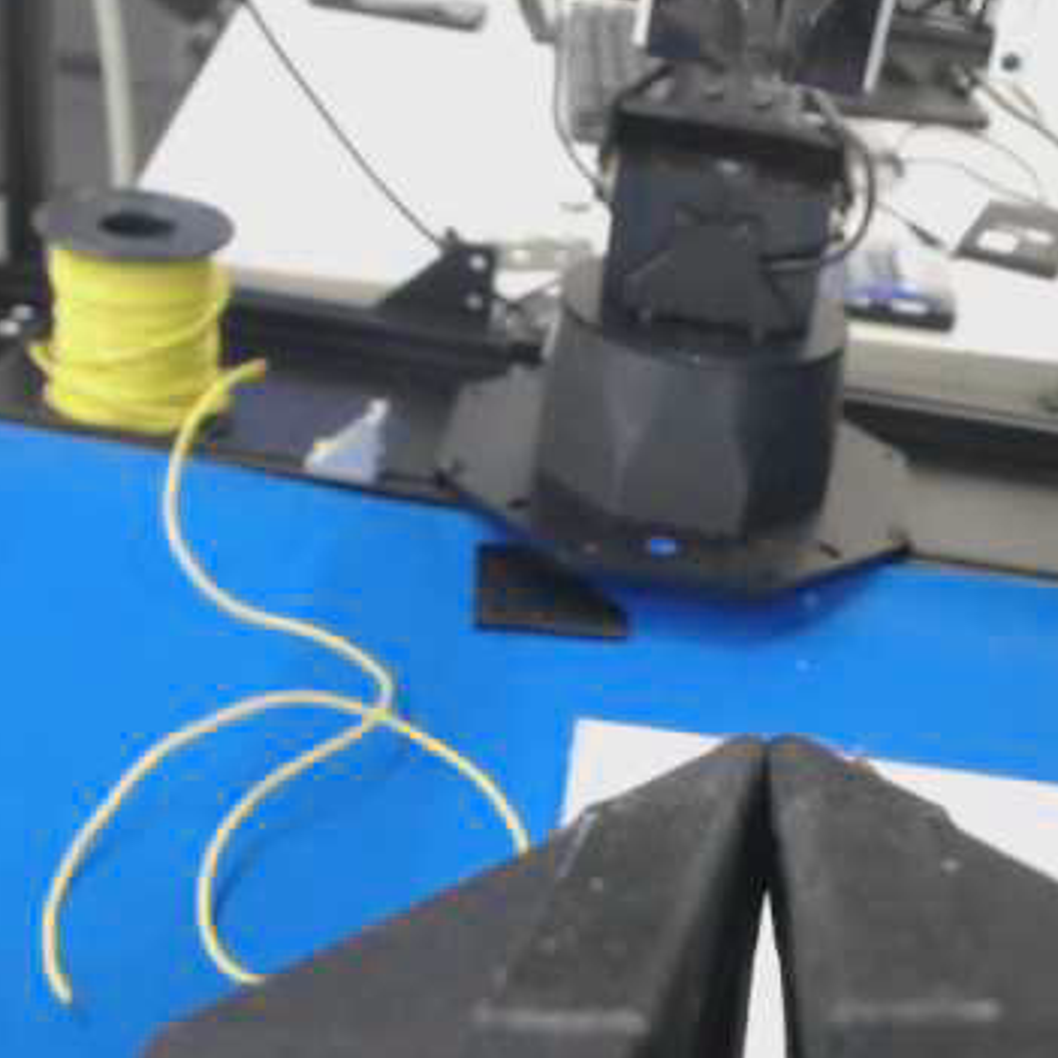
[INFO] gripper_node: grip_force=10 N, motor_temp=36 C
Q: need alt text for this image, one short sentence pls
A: Robot workstation with yellow cord lying on a blue surface.
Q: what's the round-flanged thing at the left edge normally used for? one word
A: Winding
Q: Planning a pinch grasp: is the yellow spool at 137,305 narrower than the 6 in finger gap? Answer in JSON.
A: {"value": true}
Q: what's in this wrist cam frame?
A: A dark gripper over a blue work surface with a loose yellow cord, a spool of yellow line and the black base of a robot arm behind it.
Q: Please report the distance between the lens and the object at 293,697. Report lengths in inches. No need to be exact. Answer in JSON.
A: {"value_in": 25}
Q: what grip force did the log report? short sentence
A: The log reported a grip force of 10 N.
